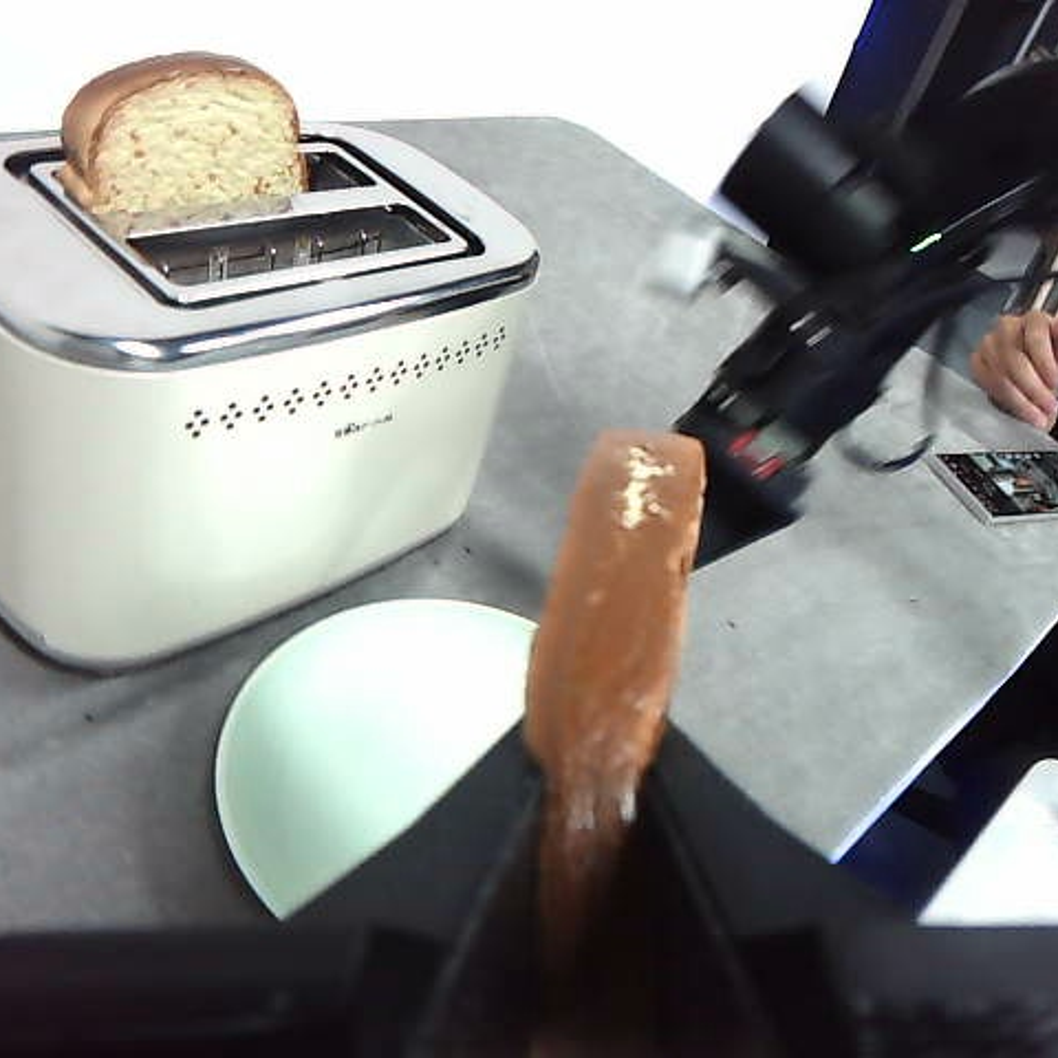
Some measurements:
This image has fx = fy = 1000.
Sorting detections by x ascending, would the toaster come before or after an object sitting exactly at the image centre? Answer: Before.
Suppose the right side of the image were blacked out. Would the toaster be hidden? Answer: No.
